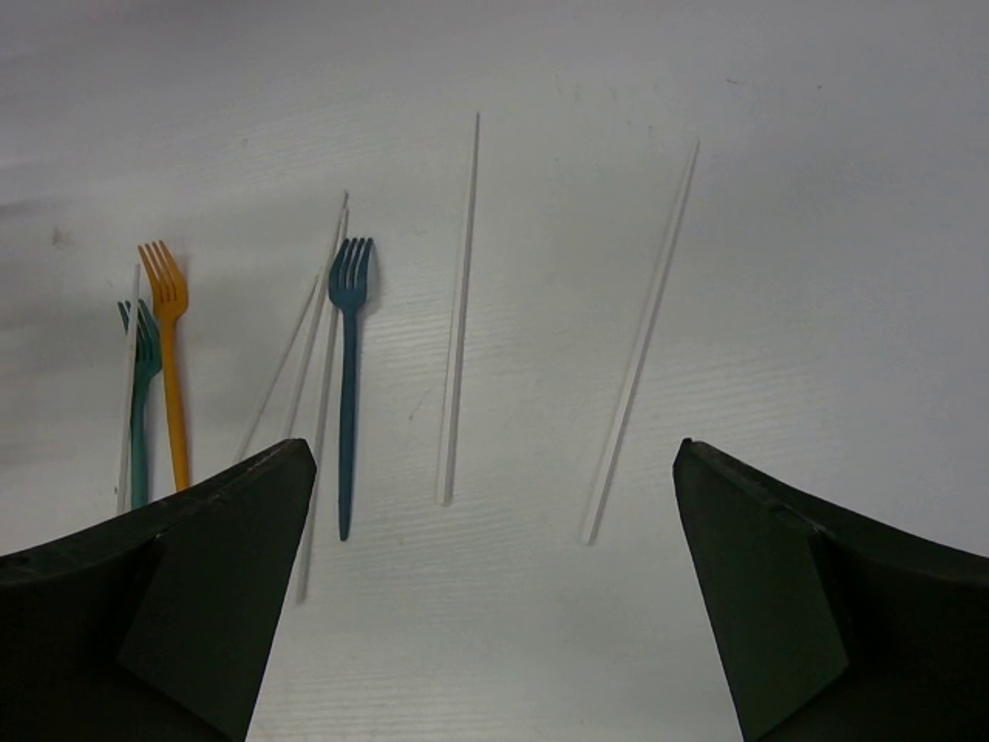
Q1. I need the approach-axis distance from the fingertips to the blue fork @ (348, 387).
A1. ~139 millimeters

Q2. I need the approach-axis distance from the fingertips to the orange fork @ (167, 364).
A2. ~161 millimeters

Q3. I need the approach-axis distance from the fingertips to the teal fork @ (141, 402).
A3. ~144 millimeters

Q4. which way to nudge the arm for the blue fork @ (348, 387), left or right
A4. left

